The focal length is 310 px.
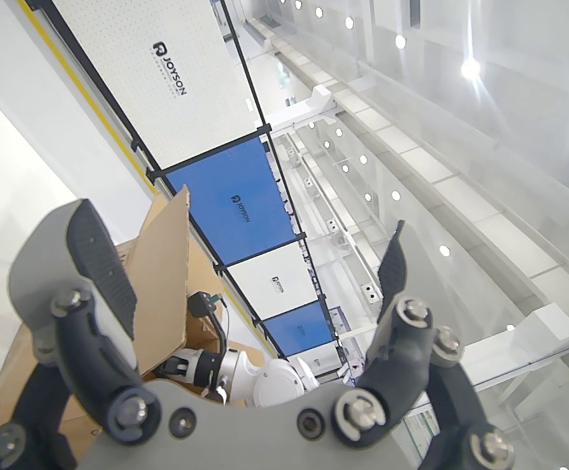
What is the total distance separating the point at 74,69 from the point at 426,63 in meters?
5.11

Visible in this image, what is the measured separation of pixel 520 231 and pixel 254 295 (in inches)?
175.22

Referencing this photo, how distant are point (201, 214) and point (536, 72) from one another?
13.546 ft

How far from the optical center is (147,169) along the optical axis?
8.928 ft

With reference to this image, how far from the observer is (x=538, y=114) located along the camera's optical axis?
3850 millimetres

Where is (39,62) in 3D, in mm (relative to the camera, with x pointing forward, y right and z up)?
(1529, -1469, 1031)

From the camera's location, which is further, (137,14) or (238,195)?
(238,195)

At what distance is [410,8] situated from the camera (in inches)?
179.25

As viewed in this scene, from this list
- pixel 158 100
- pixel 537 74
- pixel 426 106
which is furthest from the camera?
pixel 426 106

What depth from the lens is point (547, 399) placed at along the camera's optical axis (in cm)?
570.2

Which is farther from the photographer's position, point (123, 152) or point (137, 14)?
point (123, 152)

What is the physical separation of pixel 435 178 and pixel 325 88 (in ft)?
10.01

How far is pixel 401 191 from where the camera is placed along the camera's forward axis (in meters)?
6.81

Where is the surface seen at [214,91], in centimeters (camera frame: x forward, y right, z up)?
(235.4, -56.2, 118.0)

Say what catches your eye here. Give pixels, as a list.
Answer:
- box [163, 267]

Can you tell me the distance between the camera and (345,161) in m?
7.91

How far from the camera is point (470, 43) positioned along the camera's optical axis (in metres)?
4.00

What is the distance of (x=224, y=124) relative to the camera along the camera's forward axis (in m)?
2.59
